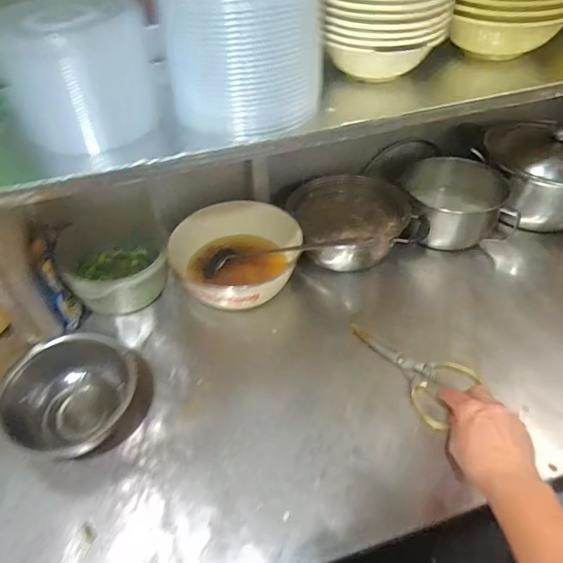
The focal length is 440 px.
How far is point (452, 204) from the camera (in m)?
0.694
